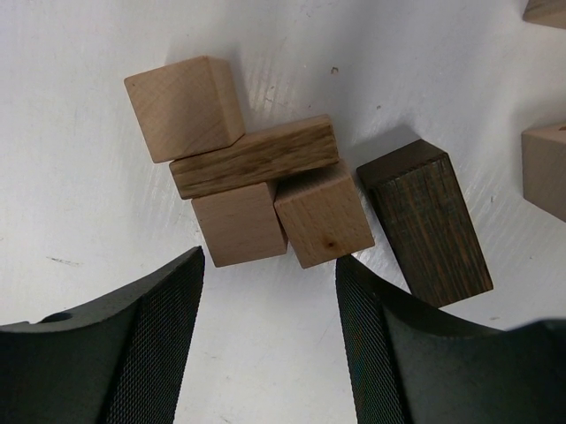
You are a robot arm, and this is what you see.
Measured in 3D, the distance from the dark brown cuboid located at (424, 221) to the brown plank located at (256, 156) is 6.4 centimetres.
The depth of the dark brown cuboid located at (424, 221) is 12.3 centimetres.
The brown plank located at (256, 156) lies at roughly 12.0 centimetres from the camera.
Measured point to point, the spot at pixel (335, 252) and the spot at pixel (197, 374) are 12.8 centimetres apart.
The picture puts the spot at pixel (197, 374) at a depth of 20.1 centimetres.
